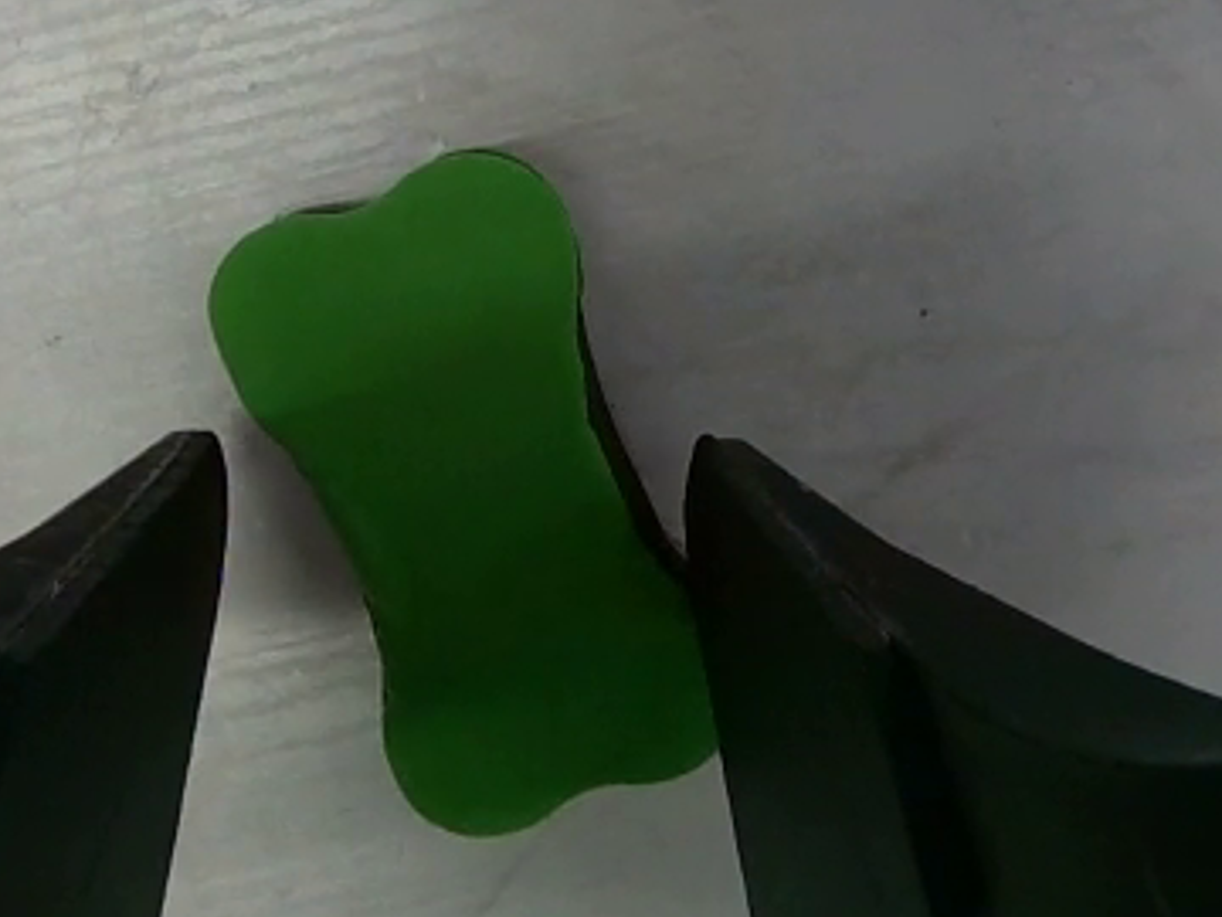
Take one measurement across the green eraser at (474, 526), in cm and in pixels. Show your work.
Real size ~ 6.8 cm
Endpoints: (367, 204), (566, 800)
Apparent size = sqrt((566 - 367)**2 + (800 - 204)**2) = 628 px
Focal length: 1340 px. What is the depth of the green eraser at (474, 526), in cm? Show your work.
Distance from the camera = focal length * real size / apparent size = 1340 * 6.8 / 628 = 14.5 cm
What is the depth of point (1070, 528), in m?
0.16
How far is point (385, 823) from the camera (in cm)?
17.0
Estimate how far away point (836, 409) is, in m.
0.16
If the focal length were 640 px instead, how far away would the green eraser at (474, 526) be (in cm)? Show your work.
Distance from the camera = focal length * real size / apparent size = 640 * 6.8 / 628 = 6.9 cm
